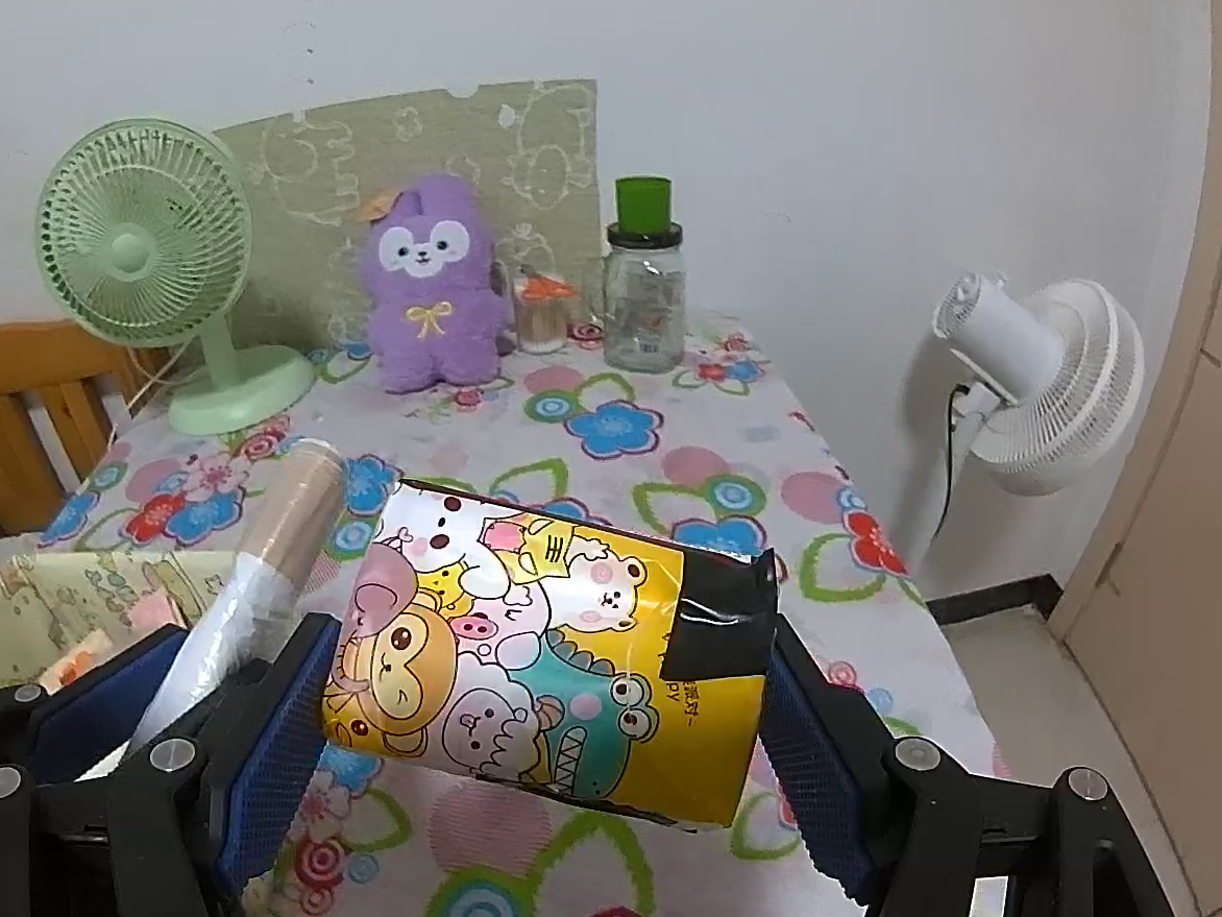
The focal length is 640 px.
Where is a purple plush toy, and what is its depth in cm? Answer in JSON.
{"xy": [424, 267], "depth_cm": 59.3}
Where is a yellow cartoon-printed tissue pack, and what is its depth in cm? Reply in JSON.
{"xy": [546, 653], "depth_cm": 9.7}
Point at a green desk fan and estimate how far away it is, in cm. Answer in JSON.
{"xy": [146, 224], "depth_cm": 42.9}
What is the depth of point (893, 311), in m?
0.744
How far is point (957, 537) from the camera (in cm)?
101.5
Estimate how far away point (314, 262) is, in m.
0.684
